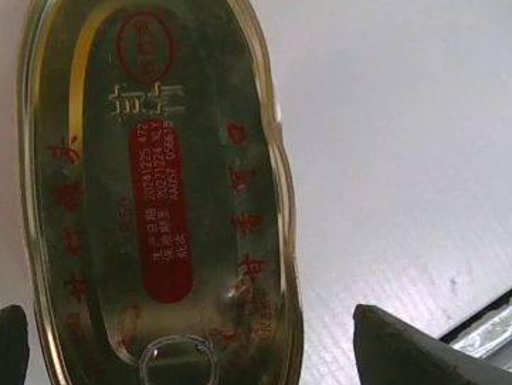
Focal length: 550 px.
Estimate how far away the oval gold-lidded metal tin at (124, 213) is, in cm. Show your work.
Real size ≈ 7.2 cm
Edge pixels: (24, 221), (293, 201)
Size in pixels = √((293 - 24)² + (221 - 201)²) = 270 px
Distance from the camera = focal length × real size / size in pixels = 550 × 7.2 / 270 = 14.7 cm
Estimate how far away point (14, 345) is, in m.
0.140
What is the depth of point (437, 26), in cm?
19.7
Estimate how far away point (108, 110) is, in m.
0.148
